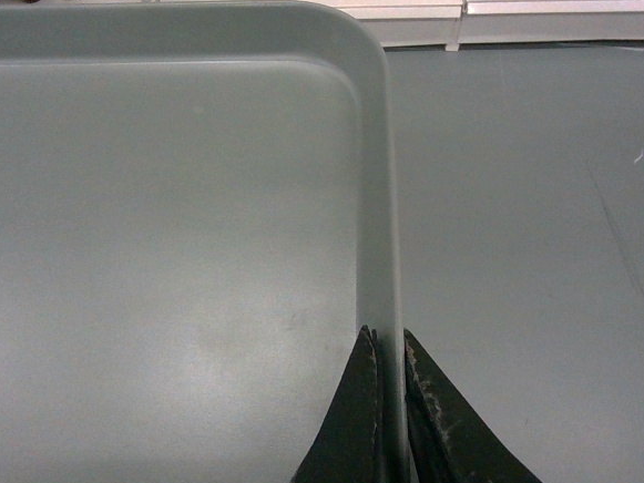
- the point at (85, 248) z-depth: 12.1 cm
- the point at (145, 252) z-depth: 11.9 cm
- the point at (217, 178) z-depth: 13.1 cm
- the point at (385, 307) z-depth: 8.6 cm
- the point at (303, 21) z-depth: 13.6 cm
- the point at (116, 322) z-depth: 11.1 cm
- distance camera to the point at (17, 322): 11.2 cm
